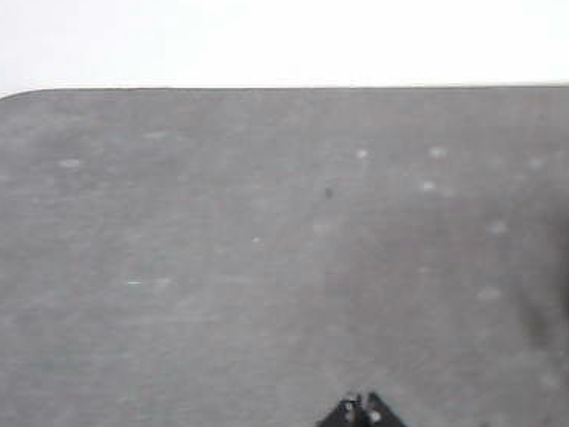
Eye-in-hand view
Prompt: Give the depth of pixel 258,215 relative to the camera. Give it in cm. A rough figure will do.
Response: around 50 cm

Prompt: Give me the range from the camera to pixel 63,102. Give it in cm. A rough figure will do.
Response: around 77 cm

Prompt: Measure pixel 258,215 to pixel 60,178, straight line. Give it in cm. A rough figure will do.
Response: around 18 cm

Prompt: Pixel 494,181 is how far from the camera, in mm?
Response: around 536 mm

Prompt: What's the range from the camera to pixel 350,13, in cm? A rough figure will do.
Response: around 76 cm

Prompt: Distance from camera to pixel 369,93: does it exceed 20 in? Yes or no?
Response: yes

